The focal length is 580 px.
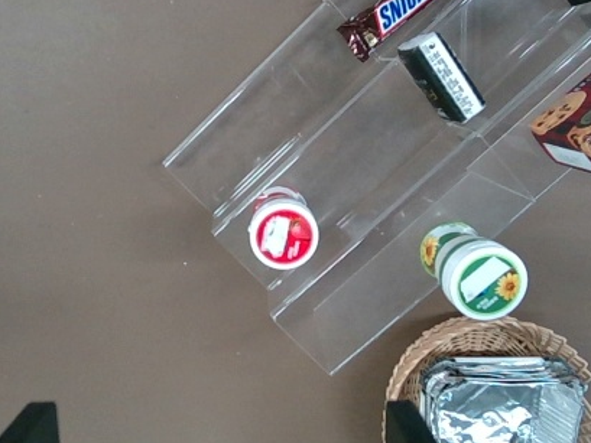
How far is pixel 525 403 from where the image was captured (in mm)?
586

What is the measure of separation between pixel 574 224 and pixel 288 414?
14.64 inches

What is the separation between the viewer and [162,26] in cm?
54.3

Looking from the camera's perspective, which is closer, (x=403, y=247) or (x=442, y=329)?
(x=403, y=247)

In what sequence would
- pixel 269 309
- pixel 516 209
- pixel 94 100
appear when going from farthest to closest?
pixel 269 309 → pixel 94 100 → pixel 516 209

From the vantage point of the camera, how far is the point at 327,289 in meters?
0.561

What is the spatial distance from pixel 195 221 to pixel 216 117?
4.36 inches

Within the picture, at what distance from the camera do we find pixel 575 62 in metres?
0.477

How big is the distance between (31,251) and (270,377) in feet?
0.962

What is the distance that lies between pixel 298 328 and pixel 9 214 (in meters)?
0.320

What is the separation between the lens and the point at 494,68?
573mm

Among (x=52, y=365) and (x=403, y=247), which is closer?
(x=403, y=247)

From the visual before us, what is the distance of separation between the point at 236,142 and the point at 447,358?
31.3cm

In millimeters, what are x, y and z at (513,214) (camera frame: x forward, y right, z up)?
(504, 186, 6)

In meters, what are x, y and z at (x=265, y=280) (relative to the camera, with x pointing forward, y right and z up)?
(0.579, -0.031, -0.060)

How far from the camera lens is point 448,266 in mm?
398

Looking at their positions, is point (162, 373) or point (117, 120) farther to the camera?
point (162, 373)

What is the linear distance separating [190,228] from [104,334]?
0.505 feet

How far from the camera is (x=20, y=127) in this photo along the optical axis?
0.557 metres

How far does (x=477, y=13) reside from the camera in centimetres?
56.0

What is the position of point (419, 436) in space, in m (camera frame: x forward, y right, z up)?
(0.123, 0.026, -0.045)

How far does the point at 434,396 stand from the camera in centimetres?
58.3

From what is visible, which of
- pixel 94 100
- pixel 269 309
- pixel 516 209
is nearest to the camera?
pixel 516 209
